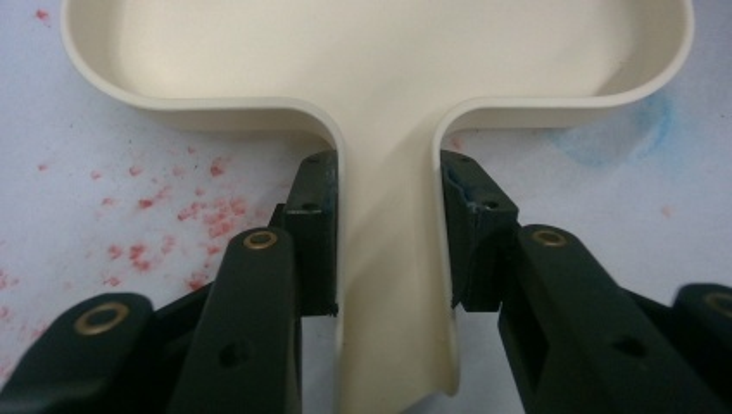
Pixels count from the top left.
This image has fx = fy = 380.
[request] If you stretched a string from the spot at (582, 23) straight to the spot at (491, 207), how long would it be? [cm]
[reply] 8.8 centimeters.
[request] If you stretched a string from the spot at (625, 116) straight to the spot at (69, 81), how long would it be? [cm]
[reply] 18.5 centimeters.
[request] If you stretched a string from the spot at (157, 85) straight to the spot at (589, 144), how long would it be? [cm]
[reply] 13.8 centimeters.
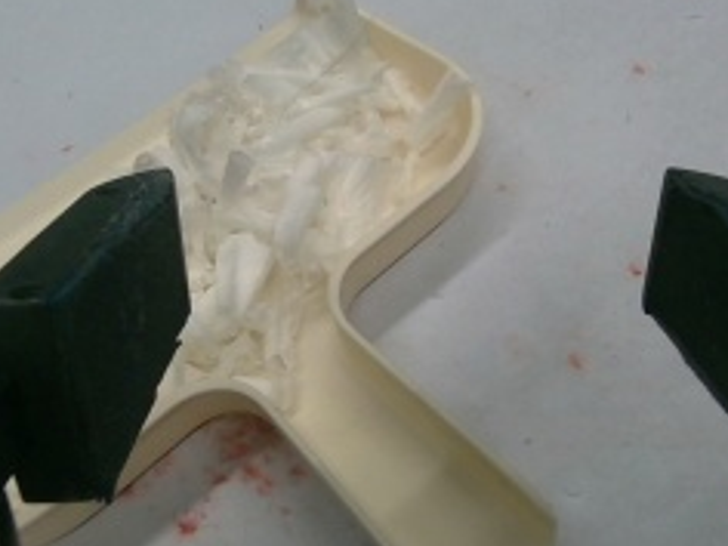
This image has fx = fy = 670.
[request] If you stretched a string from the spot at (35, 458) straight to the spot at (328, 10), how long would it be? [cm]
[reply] 15.9 centimeters.
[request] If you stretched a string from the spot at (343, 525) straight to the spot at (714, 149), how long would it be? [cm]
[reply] 13.8 centimeters.
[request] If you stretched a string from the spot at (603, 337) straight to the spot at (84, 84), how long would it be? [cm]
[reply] 19.2 centimeters.
